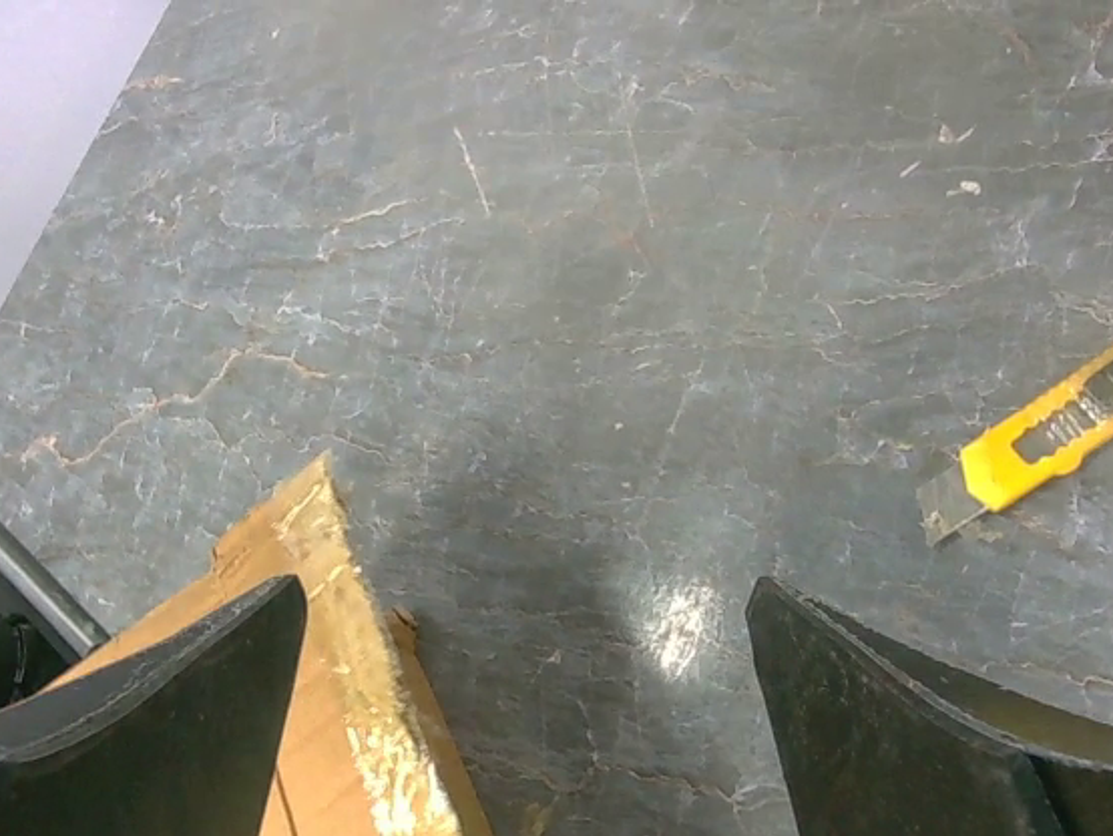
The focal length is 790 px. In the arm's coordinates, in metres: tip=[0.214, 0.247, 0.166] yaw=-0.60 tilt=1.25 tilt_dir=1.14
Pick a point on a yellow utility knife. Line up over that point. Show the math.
Yellow utility knife: pixel (1043, 443)
Spot straight below the gripper: (729, 671)
Gap right in the image ≈ 0.108 m
Gap up in the image ≈ 0.063 m
Image right, in the arm's axes = (cos(yaw), sin(yaw)) = (cos(-0.60), sin(-0.60)) = (0.825, -0.565)
Image up, in the arm's axes = (-sin(yaw), cos(yaw)) = (0.565, 0.825)
Move = gap right × image right + gap up × image up = 0.108 × (0.825, -0.565) + 0.063 × (0.565, 0.825) = (0.125, -0.009) m
Goal = tip + move = (0.214, 0.247) + (0.125, -0.009) = (0.339, 0.238) m
Length of the move = √(0.125² + (-0.009)²) = 0.125 m
Lined up before moving (within 0.02 m)? 0.125 ≥ 0.02, so no
